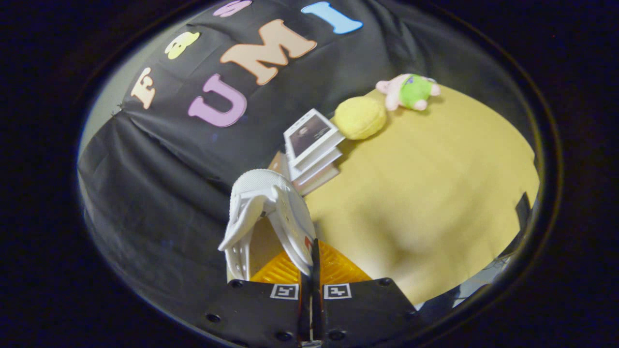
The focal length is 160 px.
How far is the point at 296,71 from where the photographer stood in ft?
1.987

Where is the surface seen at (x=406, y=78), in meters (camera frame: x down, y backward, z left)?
(-0.376, -0.336, -0.297)

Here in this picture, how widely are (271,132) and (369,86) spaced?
2.030ft

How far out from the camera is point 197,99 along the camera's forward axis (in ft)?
1.965

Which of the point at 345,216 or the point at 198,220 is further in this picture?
the point at 198,220

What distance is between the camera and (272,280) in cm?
7.7

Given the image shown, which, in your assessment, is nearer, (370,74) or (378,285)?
(378,285)

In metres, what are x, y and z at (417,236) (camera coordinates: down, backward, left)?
(0.129, -0.249, -0.205)

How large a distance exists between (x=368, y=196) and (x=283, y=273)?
33.1cm

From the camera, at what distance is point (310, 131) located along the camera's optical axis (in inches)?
19.80

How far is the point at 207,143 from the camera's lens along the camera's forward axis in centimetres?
80.2

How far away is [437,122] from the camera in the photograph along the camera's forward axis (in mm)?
338

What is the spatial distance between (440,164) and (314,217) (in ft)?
1.243

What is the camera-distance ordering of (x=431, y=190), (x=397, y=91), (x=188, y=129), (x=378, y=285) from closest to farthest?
(x=378, y=285)
(x=431, y=190)
(x=397, y=91)
(x=188, y=129)

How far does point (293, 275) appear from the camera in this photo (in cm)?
8.3

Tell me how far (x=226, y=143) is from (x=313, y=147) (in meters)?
0.678

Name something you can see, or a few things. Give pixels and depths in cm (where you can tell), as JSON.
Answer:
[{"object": "white perforated shoe", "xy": [271, 208]}, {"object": "yellow table", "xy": [435, 193], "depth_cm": 26.7}, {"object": "round yellow plush", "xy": [360, 117], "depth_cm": 41.9}]

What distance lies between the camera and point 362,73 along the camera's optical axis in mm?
593
